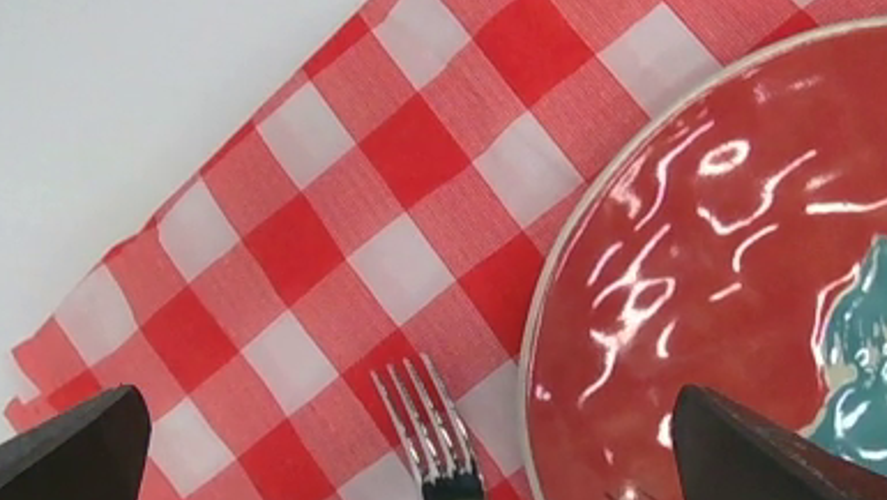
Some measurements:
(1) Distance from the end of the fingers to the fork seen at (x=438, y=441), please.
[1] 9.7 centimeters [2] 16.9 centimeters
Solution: 2
